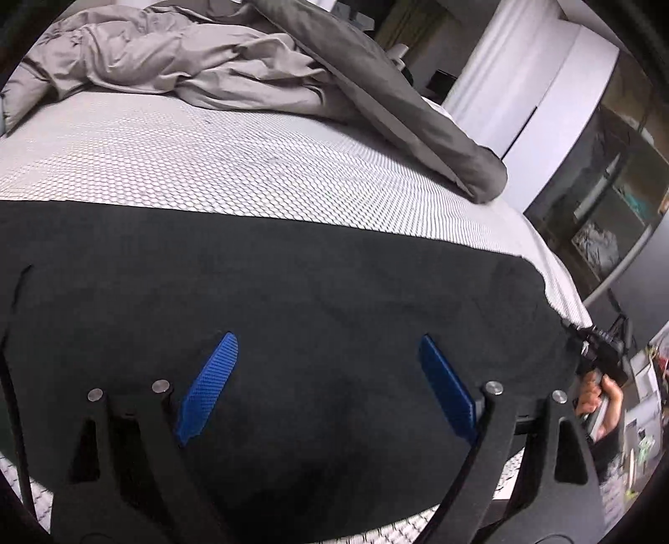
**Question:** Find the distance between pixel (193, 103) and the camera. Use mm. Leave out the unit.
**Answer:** 444

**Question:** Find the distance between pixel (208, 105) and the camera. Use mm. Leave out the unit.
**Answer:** 447

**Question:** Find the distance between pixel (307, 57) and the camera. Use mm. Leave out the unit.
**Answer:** 480

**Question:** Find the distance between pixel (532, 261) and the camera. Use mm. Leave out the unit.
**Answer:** 674

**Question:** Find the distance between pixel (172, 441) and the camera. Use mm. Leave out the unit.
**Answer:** 50

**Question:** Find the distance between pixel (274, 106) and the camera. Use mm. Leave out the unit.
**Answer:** 510

